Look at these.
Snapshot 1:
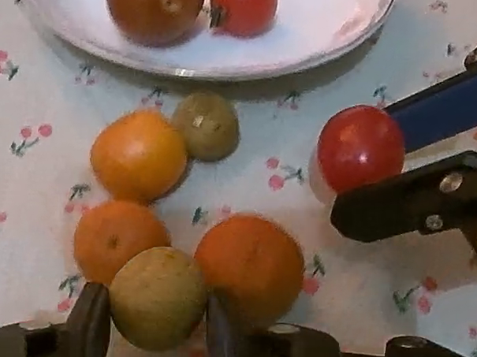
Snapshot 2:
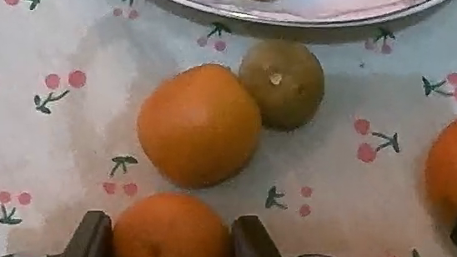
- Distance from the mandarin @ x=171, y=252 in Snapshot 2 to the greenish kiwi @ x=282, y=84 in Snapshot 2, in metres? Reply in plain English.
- Approximately 0.060m.
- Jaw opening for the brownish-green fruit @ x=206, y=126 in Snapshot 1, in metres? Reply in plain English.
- Something like 0.023m.
